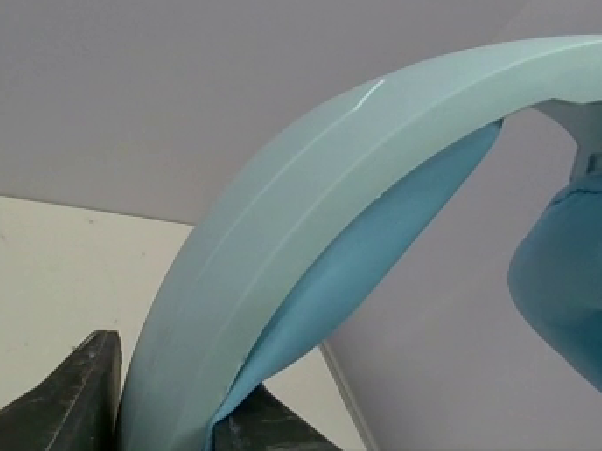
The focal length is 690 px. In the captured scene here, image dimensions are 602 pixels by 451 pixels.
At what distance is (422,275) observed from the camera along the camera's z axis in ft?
3.230

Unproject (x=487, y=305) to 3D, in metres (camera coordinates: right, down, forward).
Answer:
(0.232, 0.102, 0.911)

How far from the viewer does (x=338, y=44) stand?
853 mm

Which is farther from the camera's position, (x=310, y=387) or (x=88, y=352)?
(x=310, y=387)

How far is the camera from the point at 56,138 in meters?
0.780

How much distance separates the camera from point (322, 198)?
0.328 ft

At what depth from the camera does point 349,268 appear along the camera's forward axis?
11.1 centimetres

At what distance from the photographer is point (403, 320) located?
99.4 cm

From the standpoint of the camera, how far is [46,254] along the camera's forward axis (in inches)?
31.03

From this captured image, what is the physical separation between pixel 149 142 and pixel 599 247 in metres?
0.737

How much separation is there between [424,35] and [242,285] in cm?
85.2

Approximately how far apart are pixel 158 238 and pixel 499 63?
0.856 metres

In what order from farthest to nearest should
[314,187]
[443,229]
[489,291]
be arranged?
[443,229] → [489,291] → [314,187]

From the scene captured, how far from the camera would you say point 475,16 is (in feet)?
2.989

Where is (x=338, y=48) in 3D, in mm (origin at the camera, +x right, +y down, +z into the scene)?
(42, -212, 857)

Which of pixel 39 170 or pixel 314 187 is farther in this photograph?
pixel 39 170

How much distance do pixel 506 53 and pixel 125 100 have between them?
0.713 metres

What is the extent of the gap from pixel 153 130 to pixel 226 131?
102mm

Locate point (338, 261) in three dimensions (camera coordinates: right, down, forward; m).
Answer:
(0.006, 0.006, 0.110)

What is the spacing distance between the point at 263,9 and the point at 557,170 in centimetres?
39.7

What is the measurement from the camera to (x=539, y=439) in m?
0.841

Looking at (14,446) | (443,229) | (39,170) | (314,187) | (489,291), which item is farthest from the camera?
(443,229)

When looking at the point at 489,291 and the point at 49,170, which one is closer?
the point at 49,170
